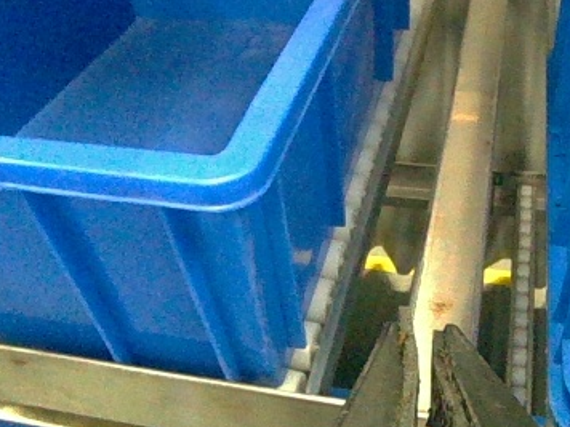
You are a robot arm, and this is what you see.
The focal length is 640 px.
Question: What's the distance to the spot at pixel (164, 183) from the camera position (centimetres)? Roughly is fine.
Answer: It's roughly 25 centimetres from the lens.

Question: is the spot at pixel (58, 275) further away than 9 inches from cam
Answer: Yes

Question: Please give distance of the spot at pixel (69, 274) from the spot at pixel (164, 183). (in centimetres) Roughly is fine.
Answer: They're about 9 centimetres apart.

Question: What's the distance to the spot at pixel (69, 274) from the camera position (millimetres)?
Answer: Roughly 304 millimetres.

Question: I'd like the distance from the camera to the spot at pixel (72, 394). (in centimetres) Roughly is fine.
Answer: Around 39 centimetres.

